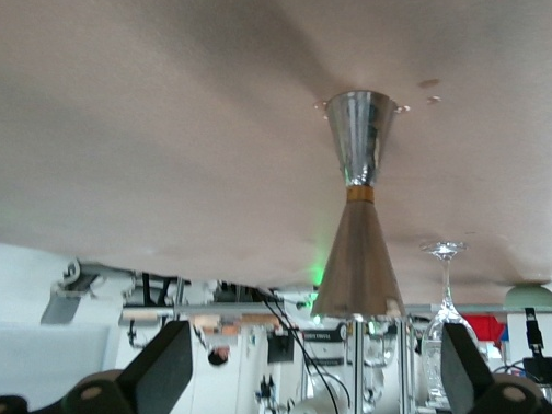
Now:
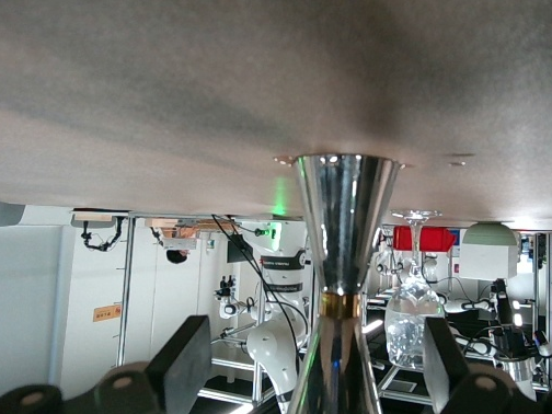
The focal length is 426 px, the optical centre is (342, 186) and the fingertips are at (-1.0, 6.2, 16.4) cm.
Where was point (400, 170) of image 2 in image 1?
[398, 114]
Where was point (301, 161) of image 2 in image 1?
[331, 104]
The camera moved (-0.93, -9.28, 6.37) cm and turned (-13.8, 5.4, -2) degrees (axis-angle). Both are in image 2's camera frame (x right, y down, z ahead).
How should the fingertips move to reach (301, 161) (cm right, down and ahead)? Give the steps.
Same point in image 1: (331, 104)
Lens distortion: small
Corrected for the turn = (331, 104) rotated by (13.8, -5.4, 2) degrees = (293, -12)
Parallax in y = -12 - 161 = -173 px
Pixels from centre = -12 - 186 = -198 px
Depth = (focal length * move down - pixels from centre * move ahead) / parallax = (426 * (-9.28) - (-198) * 6.37) / (-173) = (-3953.28 - (-1261.26)) / (-173) = -2692.02 / (-173) = 15.6 cm
Right of the camera = (x - centre x) * depth / focal length = (301 - 342) * 15.6 / 426 = -1.5 cm
Down from the camera = (y - centre y) * depth / focal length = (161 - 186) * 15.6 / 426 = -0.9 cm
Offset = (right, down, depth) - fingertips = (-1.5, -0.9, 15.6) - (-1.0, 6.2, 16.4) = (-0.5, -7.1, -0.8) cm
Would the fingertips close on that exact spot? no
